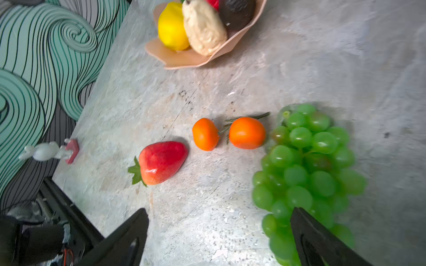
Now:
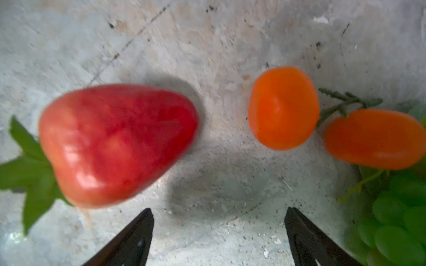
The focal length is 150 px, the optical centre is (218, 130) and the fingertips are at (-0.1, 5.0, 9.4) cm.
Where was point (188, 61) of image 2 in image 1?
[185, 129]
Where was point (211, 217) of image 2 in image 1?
[196, 198]
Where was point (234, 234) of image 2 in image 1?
[207, 207]
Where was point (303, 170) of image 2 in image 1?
[237, 162]
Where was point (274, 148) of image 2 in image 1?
[207, 150]
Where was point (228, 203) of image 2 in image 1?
[203, 189]
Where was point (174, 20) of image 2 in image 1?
[180, 118]
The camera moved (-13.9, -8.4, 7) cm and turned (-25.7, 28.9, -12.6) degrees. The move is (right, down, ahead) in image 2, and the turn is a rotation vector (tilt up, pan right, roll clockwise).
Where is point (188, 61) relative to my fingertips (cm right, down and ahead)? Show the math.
Match in image 1: (185, 129)
Lens distortion: small
Corrected for the turn = (185, 129) rotated by (25.7, -28.9, 12.6) degrees = (83, 19)
Shift in x = 83 - 188 = -105 px
Pixels from centre = 83 - 218 = -135 px
Depth = (focal length * move right - pixels from centre * move ahead) / shift = (150 * (-13.9) - (-135) * 7) / (-105) = (-2085 - (-945)) / (-105) = -1140 / (-105) = 10.9 cm
Right of the camera: about -2.3 cm
Down from the camera: about -4.8 cm
From the fingertips = (right, down, depth) - fingertips = (-2.3, -4.8, 10.9) - (-0.1, 5.0, 9.4) = (-2.2, -9.8, 1.5) cm
Would closing now pinch that exact spot? no
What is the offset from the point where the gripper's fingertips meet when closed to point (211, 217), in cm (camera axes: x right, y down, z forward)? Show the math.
Match in image 1: (196, 198)
Lens distortion: small
Corrected for the turn = (196, 198) rotated by (25.7, -28.9, 12.6) degrees = (100, 116)
Shift in x = 100 - 211 = -111 px
Pixels from centre = 100 - 218 = -118 px
Depth = (focal length * move right - pixels from centre * move ahead) / shift = (150 * (-13.9) - (-118) * 7) / (-111) = (-2085 - (-826)) / (-111) = -1259 / (-111) = 11.3 cm
Right of the camera: about -0.6 cm
Down from the camera: about 6.1 cm
From the fingertips = (right, down, depth) - fingertips = (-0.6, 6.1, 11.3) - (-0.1, 5.0, 9.4) = (-0.5, 1.1, 1.9) cm
Would closing now pinch that exact spot? maybe
